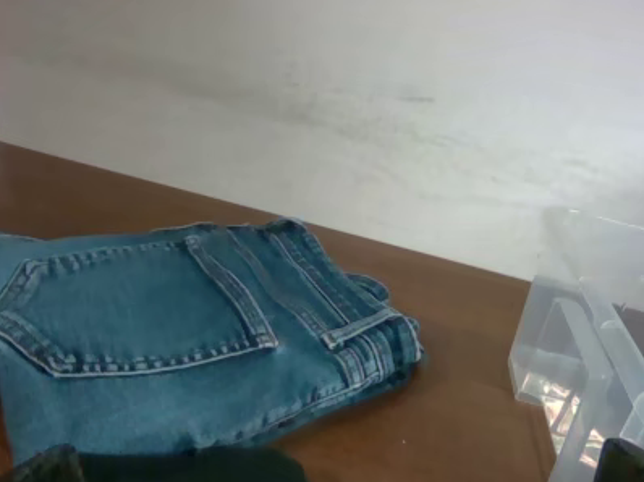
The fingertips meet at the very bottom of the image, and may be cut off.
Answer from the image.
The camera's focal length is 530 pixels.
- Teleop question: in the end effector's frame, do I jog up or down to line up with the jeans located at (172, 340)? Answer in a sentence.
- Move the gripper down.
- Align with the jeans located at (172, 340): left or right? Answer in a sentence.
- For the jeans located at (172, 340), it's left.
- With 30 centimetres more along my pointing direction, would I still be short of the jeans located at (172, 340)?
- no
